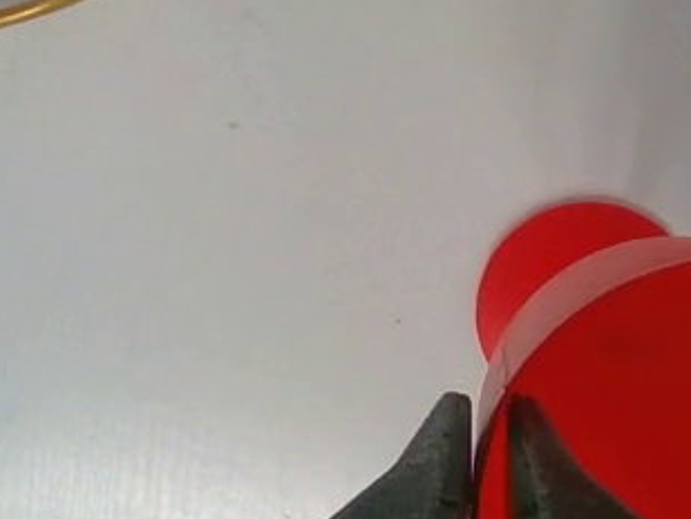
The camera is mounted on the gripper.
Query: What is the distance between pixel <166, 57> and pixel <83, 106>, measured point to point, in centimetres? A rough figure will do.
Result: 3
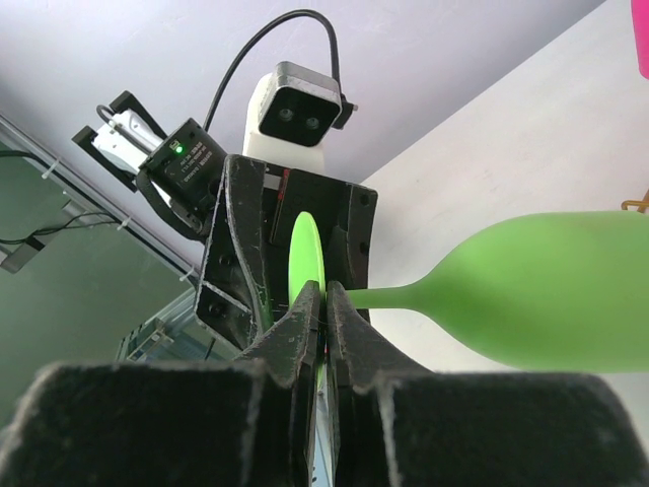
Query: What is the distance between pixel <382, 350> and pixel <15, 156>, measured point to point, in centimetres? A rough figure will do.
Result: 81
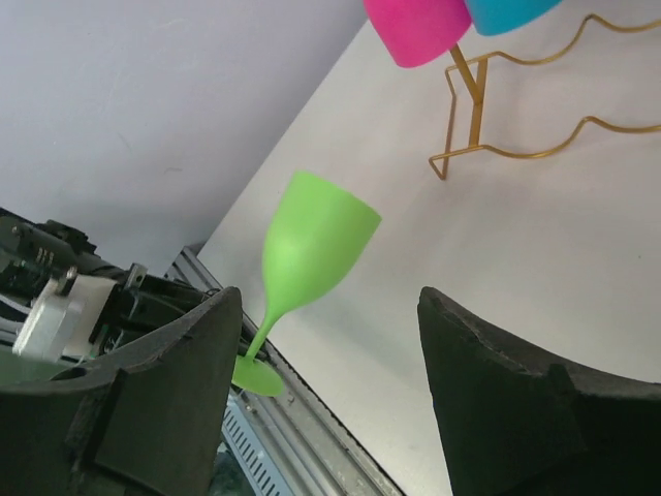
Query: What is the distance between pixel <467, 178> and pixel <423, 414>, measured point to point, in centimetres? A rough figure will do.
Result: 28
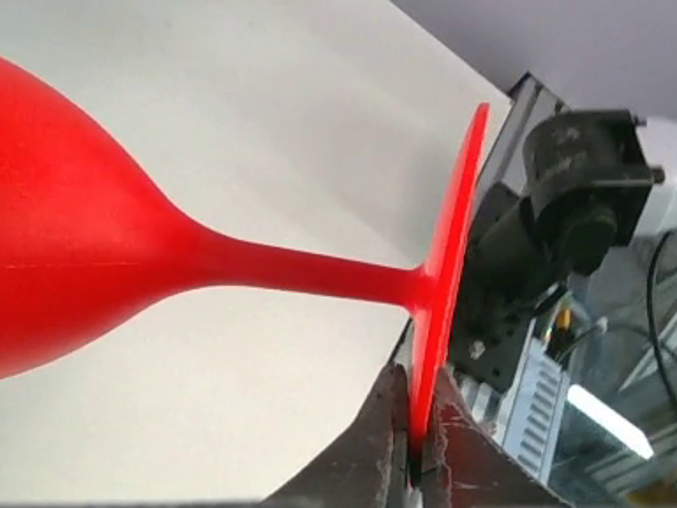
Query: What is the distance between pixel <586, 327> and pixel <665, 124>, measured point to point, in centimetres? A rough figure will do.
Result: 20
